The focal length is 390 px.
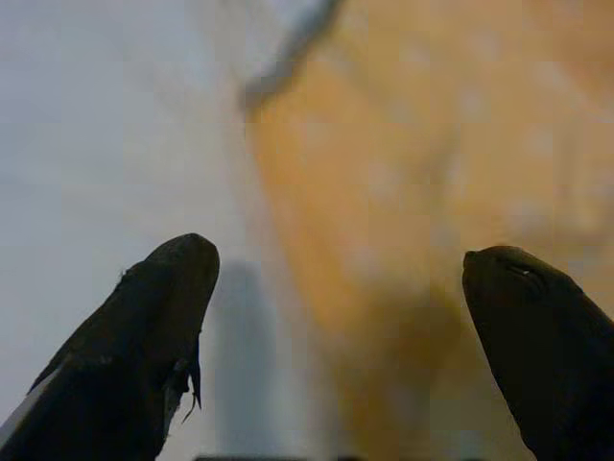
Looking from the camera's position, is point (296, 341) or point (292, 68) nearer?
point (296, 341)

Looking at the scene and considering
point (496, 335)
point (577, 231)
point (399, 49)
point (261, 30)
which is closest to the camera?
point (496, 335)

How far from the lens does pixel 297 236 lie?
0.141m

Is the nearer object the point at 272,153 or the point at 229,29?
the point at 272,153

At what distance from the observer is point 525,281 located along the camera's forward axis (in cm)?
7.8

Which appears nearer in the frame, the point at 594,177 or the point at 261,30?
the point at 594,177

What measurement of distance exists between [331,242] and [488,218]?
0.053m

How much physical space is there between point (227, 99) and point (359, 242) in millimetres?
87

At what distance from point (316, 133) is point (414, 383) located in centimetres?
9.4

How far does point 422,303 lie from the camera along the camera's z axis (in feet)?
0.416

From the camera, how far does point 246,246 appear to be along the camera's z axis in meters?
0.144

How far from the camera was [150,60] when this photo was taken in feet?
0.602

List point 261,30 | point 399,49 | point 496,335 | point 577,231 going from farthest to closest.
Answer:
point 261,30, point 399,49, point 577,231, point 496,335

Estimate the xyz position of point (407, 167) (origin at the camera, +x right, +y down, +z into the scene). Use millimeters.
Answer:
(34, -22, 136)

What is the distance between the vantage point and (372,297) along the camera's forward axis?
0.429 feet

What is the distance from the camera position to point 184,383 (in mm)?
80

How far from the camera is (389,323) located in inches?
5.03

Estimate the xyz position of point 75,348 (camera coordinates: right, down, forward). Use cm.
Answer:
(-3.7, 1.8, 6.1)

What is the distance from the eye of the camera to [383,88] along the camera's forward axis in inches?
5.81

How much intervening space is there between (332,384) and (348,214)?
5.7cm

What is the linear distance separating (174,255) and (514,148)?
0.374 ft

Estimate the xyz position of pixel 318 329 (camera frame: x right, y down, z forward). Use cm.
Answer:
(0.3, 3.3, 13.2)

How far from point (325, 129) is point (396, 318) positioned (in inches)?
2.91
